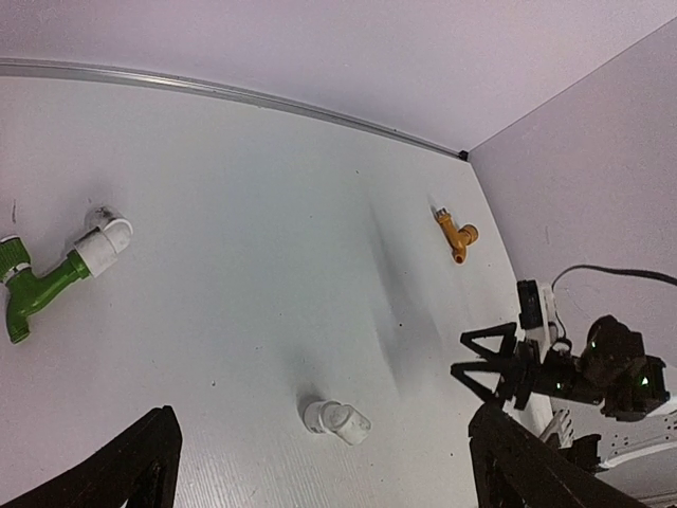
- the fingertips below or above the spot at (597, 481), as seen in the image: above
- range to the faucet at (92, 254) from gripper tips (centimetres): 26.4
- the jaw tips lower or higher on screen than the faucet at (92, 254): lower
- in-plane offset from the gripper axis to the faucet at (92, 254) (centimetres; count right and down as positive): -20.1, 3.0
